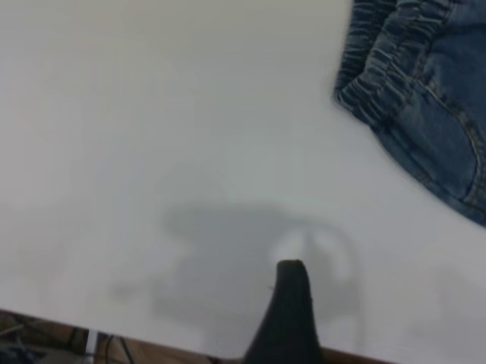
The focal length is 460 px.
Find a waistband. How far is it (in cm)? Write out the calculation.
Location: (392, 33)
Edge pixels: (348, 31), (422, 67)
Span in the image = sqrt((422 - 348)**2 + (67 - 31)**2) = 82 px
Actual span ~ 6.3 cm
Depth = focal length * actual span / span in the image = 460 * 6.3 / 82 = 35.3 cm
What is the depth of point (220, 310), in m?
0.348
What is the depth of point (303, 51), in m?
0.379
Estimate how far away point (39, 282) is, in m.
0.348
